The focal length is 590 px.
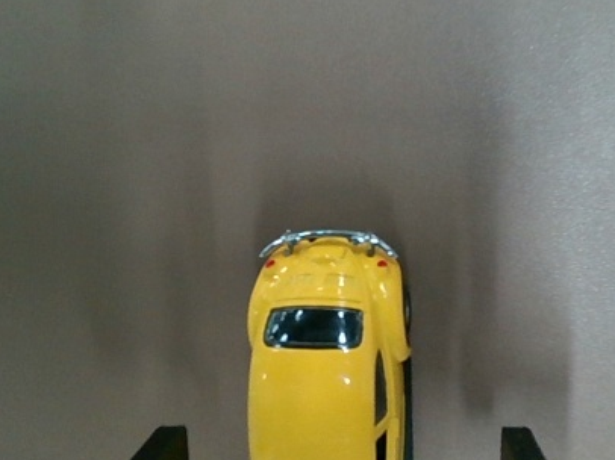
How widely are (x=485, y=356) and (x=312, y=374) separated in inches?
2.24

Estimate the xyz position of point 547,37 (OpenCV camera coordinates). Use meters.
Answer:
(0.067, -0.055, 0.157)

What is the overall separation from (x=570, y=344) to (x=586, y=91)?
7.4cm

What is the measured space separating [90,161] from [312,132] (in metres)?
0.07

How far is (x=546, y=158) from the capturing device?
162 mm

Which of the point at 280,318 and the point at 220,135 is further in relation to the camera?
the point at 220,135

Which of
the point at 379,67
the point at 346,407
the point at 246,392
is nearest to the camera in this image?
the point at 346,407

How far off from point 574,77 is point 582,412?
0.325 ft

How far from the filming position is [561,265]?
0.16m

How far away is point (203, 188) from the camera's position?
18.9cm

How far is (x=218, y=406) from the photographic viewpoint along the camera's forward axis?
198 millimetres

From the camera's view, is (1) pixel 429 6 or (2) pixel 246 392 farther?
(2) pixel 246 392

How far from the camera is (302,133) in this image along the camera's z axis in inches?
7.06

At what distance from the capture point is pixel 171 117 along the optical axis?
18.9cm

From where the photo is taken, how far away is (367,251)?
16.7 centimetres

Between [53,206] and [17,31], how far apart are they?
0.187ft

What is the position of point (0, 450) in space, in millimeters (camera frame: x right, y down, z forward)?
(-107, 77, 221)

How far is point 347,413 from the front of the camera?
14.9cm

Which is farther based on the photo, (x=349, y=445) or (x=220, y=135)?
(x=220, y=135)

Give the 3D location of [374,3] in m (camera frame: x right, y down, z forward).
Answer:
(0.020, -0.066, 0.168)

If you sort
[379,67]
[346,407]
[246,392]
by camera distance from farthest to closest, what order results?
[246,392] > [379,67] > [346,407]

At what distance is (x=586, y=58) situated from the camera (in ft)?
0.51

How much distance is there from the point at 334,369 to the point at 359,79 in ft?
0.28
